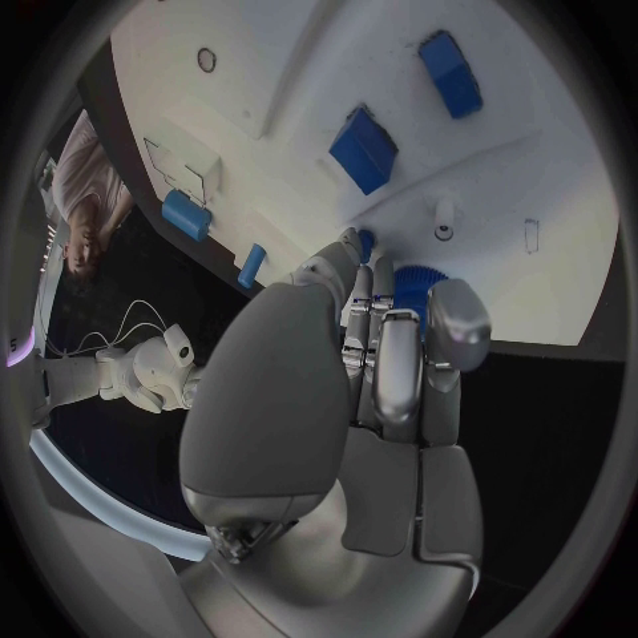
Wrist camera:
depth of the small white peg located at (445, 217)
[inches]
approximately 2.5in

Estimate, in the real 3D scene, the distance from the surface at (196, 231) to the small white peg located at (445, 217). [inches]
approximately 9.1in

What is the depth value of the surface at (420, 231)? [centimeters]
approximately 9.1cm

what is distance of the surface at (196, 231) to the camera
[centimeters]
approximately 17.0cm

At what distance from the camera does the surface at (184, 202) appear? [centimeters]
approximately 15.5cm

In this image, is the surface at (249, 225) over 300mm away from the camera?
no

